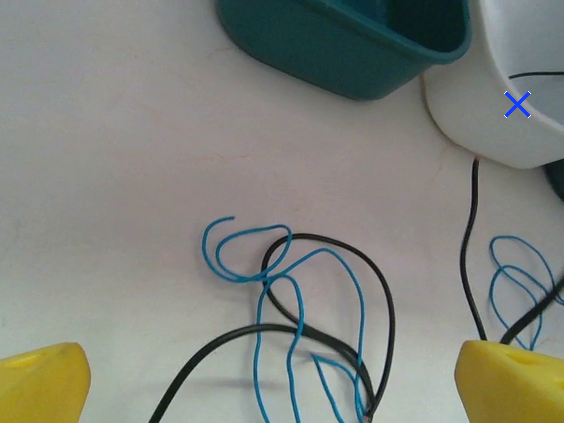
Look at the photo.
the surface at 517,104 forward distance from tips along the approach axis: 7.0 inches.
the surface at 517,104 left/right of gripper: Right.
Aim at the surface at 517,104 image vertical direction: Up.
